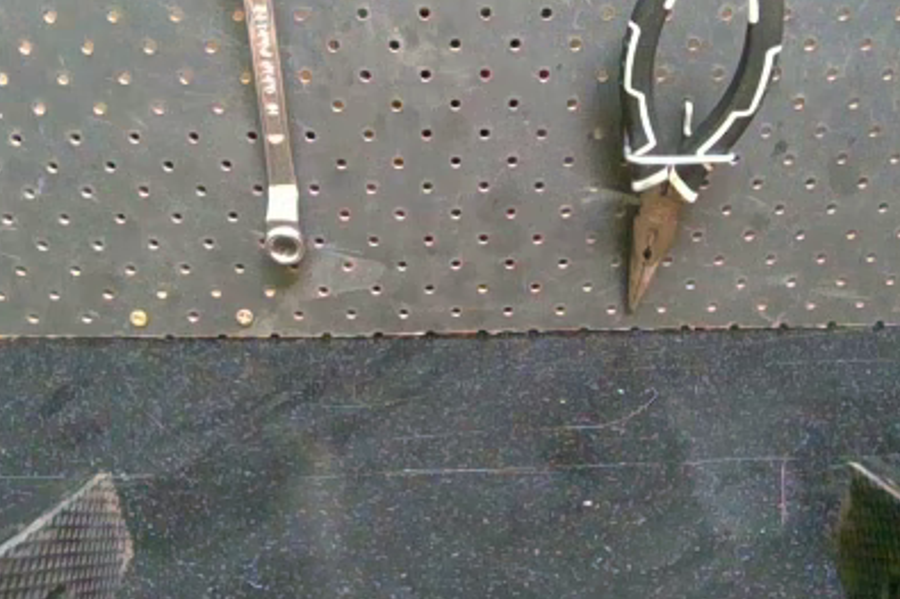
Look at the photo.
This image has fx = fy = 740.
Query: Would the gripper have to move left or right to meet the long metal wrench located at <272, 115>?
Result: Going by the photo, left.
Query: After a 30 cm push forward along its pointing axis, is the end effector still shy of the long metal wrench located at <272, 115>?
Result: no
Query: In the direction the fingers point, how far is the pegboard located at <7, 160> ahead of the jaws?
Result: 23 cm from the fingertips.
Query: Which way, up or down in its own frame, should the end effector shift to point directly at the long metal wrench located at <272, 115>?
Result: It's down.
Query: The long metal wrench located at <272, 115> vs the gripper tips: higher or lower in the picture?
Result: In the picture, the long metal wrench located at <272, 115> appears higher than the gripper tips.
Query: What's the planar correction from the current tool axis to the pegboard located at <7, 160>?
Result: It's 22 cm to the left and 4 cm down.
